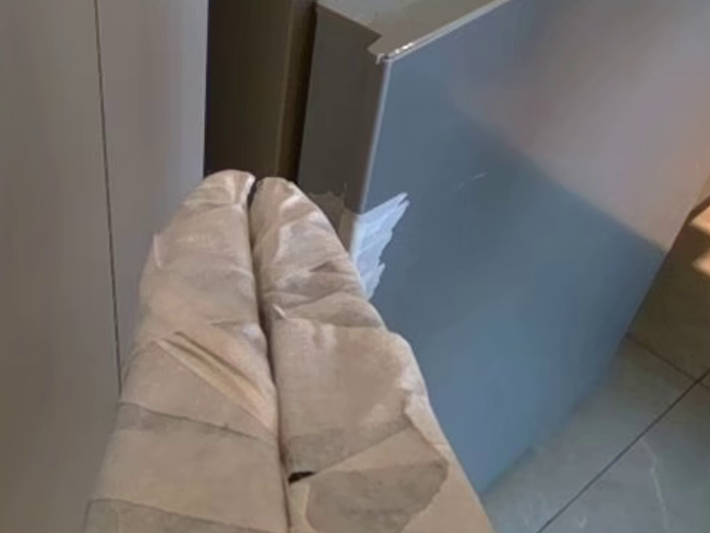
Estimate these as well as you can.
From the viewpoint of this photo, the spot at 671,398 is 137.8 centimetres away.
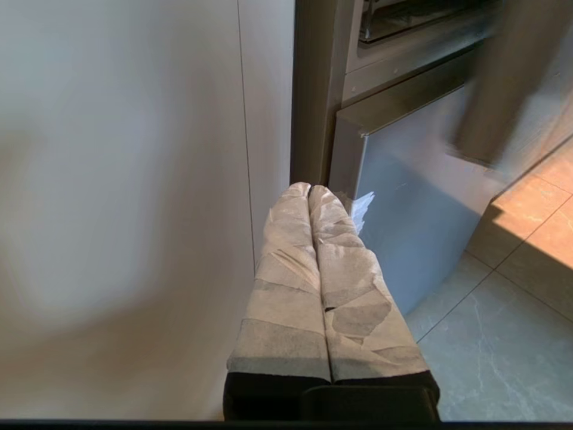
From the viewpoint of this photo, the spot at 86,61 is 28.6 centimetres away.
